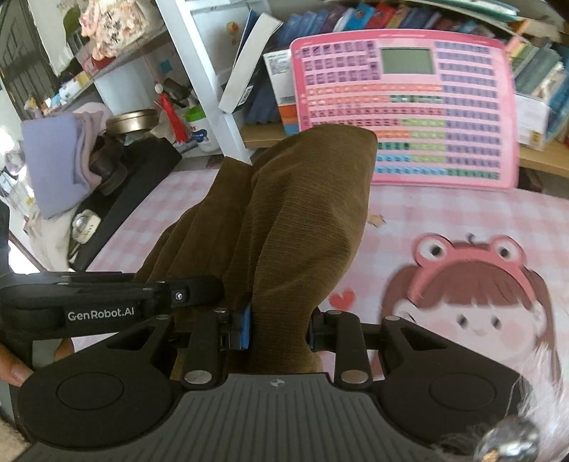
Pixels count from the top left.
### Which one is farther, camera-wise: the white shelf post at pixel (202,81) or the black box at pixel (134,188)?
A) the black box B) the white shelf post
A)

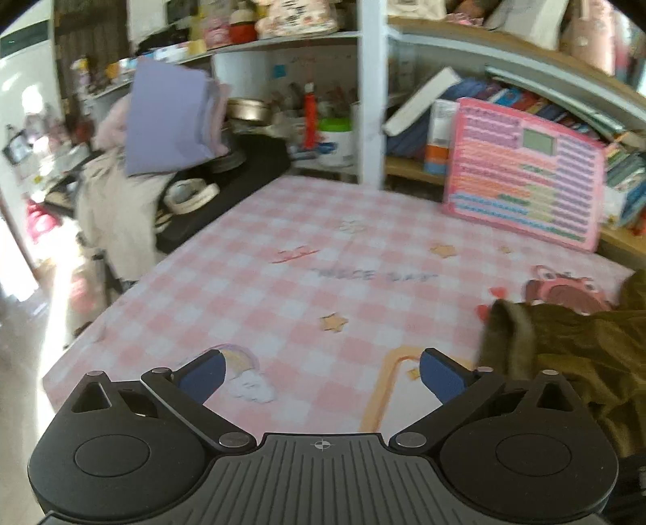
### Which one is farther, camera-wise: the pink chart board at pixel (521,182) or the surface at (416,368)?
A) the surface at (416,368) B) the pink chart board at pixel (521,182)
B)

